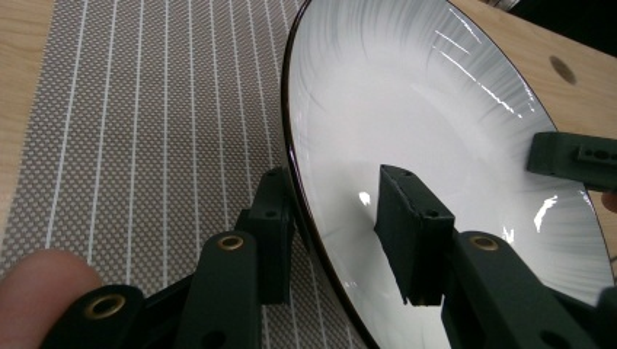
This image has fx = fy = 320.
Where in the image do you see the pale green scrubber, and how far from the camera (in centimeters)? The camera can't see the pale green scrubber from here.
Is a plate visible? Yes.
How far back from the lens is the spot at (x=102, y=173)? I need it in centimeters. Use a full sentence. The spot at (x=102, y=173) lies at roughly 12.9 cm from the camera.
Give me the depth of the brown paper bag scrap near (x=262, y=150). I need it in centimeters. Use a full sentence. I can't see the brown paper bag scrap here.
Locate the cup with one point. I don't see any cup in this image.
Point to the mat, then give the depth in centimeters. (x=146, y=131), 14.4 cm
Work out how far the spot at (x=562, y=182) is from the camera's viewpoint. I need it in centimeters. Use a full sentence. From where the picture was taken, the spot at (x=562, y=182) is about 17.2 cm away.
